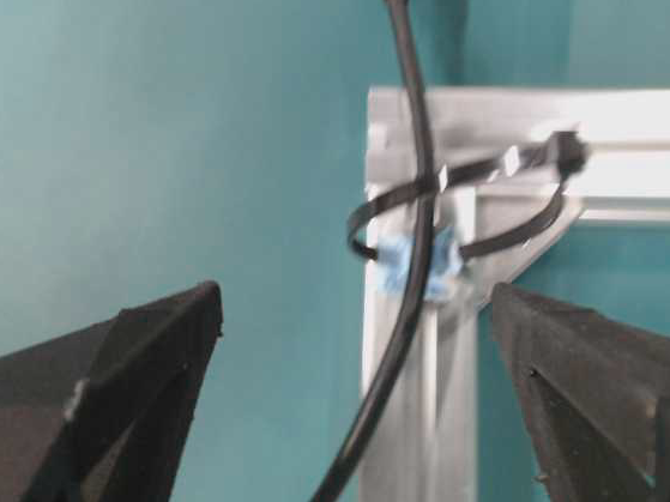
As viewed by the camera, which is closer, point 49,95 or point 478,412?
point 478,412

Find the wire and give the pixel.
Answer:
[426, 222]

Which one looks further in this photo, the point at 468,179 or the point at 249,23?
the point at 249,23

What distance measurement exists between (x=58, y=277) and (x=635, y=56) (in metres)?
0.19

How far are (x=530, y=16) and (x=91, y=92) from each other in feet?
0.46

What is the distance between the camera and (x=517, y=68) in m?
0.24

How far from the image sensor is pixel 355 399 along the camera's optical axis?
0.22 m

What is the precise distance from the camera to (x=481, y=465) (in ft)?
0.70

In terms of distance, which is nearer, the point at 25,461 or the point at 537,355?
the point at 25,461

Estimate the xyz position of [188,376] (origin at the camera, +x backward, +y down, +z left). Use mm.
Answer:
(-134, 22, 25)

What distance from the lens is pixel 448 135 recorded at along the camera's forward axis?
0.21m

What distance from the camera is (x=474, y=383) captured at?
7.54 inches

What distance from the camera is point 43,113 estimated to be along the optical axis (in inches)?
9.67

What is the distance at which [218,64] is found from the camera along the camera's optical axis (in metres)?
0.25

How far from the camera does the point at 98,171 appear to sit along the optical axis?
0.787 ft

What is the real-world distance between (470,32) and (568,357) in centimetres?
15.8

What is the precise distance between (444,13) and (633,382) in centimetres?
18.1

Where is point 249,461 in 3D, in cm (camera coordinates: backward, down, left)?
(-21.6, 5.9, 2.4)
